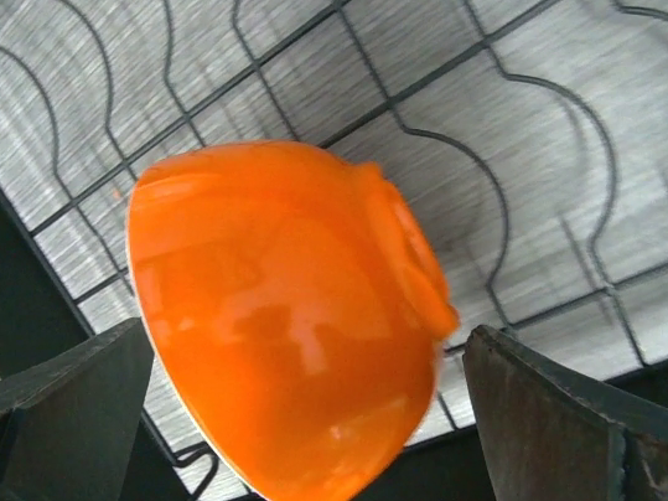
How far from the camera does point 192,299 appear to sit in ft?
0.419

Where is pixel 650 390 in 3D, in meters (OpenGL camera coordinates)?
(0.107, -0.047, -0.182)

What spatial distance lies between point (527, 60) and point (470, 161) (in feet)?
0.128

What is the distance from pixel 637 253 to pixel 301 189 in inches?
5.26

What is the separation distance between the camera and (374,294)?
0.131m

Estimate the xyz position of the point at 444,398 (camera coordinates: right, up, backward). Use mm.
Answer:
(48, -64, -233)

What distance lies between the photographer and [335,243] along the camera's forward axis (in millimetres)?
130

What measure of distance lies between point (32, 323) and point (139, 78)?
0.115 meters

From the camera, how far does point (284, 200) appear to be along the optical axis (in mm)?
132

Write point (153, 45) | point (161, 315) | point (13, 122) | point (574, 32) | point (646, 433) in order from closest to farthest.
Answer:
point (646, 433) < point (161, 315) < point (574, 32) < point (153, 45) < point (13, 122)

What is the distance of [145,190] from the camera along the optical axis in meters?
0.136

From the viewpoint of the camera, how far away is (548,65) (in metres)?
0.186

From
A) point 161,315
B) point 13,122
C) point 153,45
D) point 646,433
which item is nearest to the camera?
point 646,433

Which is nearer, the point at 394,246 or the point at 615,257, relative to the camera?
the point at 394,246

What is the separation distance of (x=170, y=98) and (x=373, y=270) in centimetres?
14.5

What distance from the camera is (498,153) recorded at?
0.199 metres

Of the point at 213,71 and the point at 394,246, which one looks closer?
the point at 394,246

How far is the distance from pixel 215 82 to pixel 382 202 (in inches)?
4.65

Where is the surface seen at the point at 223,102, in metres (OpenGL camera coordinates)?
(-0.046, 0.062, -0.224)

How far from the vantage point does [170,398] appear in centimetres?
27.5

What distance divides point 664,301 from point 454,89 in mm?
109

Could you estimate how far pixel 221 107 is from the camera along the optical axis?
22.5 centimetres

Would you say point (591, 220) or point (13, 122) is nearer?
point (591, 220)
